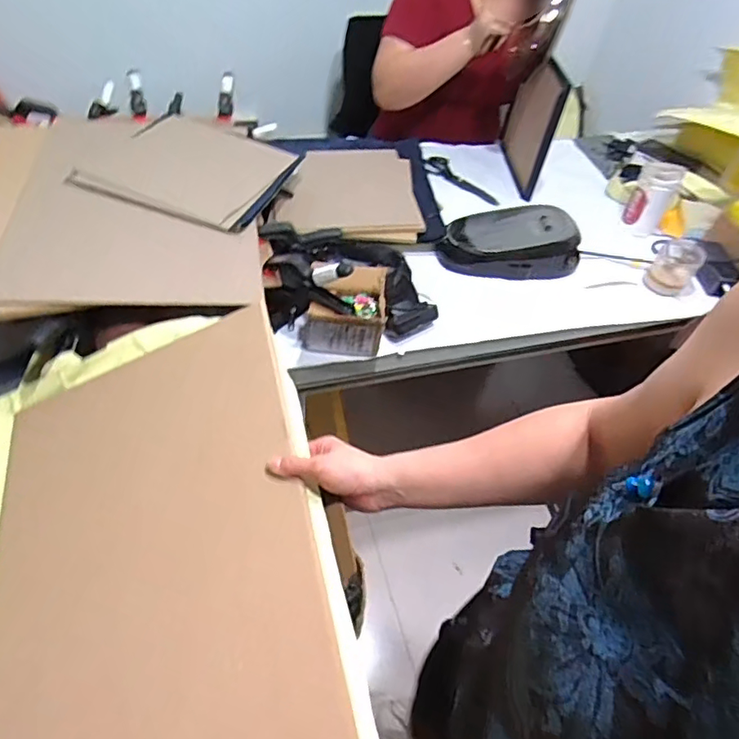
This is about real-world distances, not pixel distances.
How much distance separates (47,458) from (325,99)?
1.823 metres

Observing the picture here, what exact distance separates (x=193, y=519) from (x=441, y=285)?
0.736 metres

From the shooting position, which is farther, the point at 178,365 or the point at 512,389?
the point at 512,389

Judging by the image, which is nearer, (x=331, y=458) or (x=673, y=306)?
(x=331, y=458)

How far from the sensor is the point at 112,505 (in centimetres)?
65.5

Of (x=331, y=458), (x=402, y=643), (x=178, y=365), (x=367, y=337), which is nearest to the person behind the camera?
(x=331, y=458)

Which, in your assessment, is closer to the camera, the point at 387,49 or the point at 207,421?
the point at 207,421

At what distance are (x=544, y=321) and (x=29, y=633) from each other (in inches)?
42.21

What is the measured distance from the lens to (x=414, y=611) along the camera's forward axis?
141.5cm

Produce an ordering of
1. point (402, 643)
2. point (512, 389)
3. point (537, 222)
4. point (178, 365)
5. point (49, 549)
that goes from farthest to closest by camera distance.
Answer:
point (512, 389), point (402, 643), point (537, 222), point (178, 365), point (49, 549)

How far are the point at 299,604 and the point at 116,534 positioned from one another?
0.804ft

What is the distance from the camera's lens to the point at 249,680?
0.528m

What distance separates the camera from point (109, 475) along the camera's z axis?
0.679 meters

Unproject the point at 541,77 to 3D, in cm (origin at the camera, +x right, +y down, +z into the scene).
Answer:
(37.4, -64.1, 120.2)

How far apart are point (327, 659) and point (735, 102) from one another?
1765 mm

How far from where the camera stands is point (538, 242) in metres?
1.170

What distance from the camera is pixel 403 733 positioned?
1156 millimetres

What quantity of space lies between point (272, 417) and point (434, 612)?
974mm

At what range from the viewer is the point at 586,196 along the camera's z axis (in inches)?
56.15

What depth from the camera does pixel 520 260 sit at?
114.2 centimetres

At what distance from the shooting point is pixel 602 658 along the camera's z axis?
262mm

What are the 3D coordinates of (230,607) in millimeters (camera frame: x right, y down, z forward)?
(-150, 255, 577)

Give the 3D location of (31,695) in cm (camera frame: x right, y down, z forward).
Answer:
(-34.1, 32.7, 53.2)
